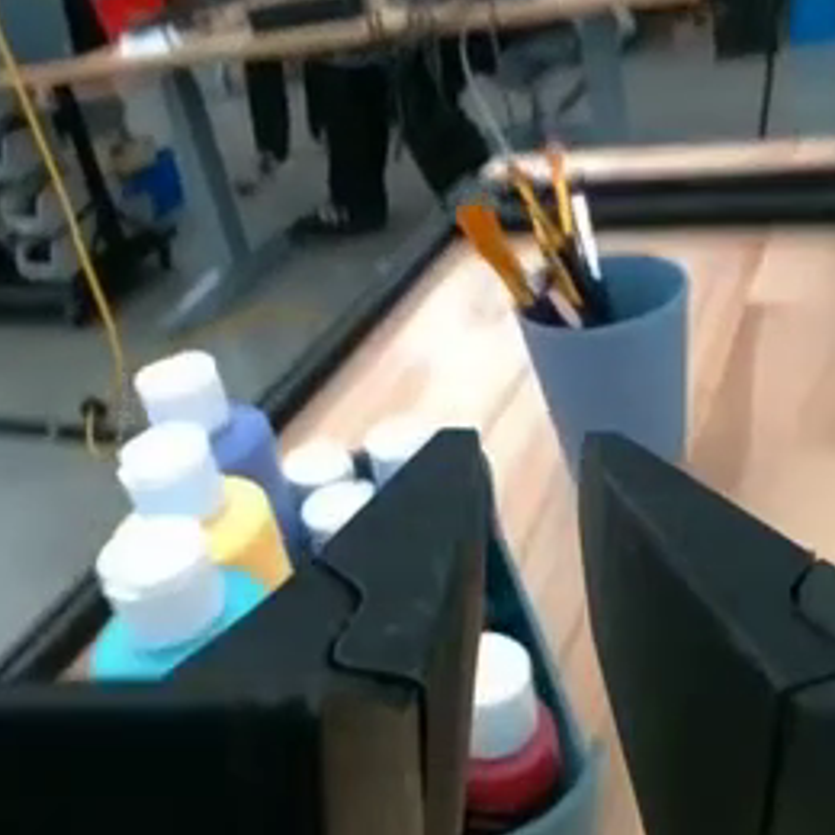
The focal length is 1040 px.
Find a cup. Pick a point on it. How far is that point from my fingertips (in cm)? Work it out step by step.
Where the fingertips would meet: at (535, 486), depth ≈ 11.0 cm
Cup: at (611, 370), depth ≈ 45.4 cm
Forward = object depth − fingertip depth = 45.4 − 11.0 = 34.4 cm
Right of the fingertips ≈ 6.5 cm
Down from the fingertips ≈ 1.0 cm
Straight-line distance = √(forward² + right² + down²) = √(34.4² + 6.5² + 1.0²) = 35.0 cm
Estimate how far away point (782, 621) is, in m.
0.065
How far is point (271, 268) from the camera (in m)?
3.298
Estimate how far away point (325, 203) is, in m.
3.523
